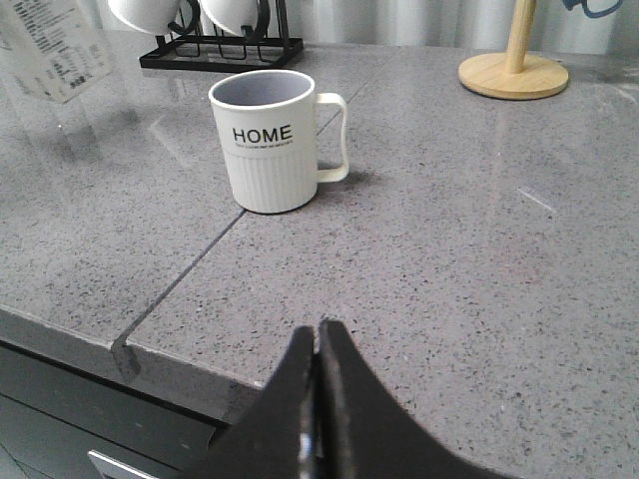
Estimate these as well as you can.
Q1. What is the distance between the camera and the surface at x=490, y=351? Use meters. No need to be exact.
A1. ~0.29m

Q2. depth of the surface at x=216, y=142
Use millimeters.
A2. ~535mm

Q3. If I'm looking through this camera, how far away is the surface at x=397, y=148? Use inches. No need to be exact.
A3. ~19in

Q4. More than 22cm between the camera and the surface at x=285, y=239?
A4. Yes

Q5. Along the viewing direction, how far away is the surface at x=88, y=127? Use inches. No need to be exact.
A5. ~23in

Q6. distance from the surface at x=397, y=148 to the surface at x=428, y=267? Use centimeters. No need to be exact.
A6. ~18cm

